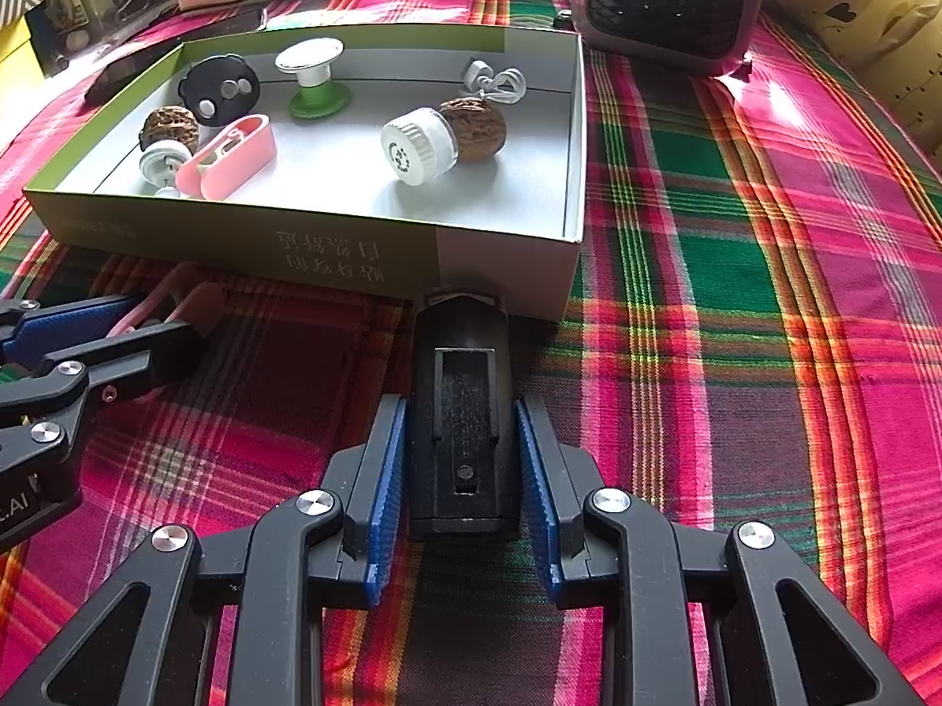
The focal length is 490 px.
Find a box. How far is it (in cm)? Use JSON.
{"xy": [325, 216], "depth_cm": 12.9}
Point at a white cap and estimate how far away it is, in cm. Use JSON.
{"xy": [418, 144], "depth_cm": 17.1}
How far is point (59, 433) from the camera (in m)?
0.069
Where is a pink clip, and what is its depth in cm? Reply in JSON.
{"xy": [243, 148], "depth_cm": 19.0}
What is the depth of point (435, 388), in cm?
11.1
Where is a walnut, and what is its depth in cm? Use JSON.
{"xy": [479, 127], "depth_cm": 18.4}
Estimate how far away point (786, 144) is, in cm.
21.7
